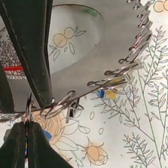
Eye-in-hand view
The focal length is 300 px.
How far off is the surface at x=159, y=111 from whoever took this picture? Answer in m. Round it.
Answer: The camera is 0.26 meters from the surface at x=159, y=111.
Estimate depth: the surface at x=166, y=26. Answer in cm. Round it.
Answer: The surface at x=166, y=26 sits about 25 centimeters away.
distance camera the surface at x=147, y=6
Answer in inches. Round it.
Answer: Depth: 10 inches.
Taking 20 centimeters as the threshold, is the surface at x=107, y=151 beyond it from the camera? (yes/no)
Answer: yes
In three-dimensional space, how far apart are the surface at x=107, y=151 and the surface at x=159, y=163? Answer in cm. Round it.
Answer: About 4 centimeters, straight-line.
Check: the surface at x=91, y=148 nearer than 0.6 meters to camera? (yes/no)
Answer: yes
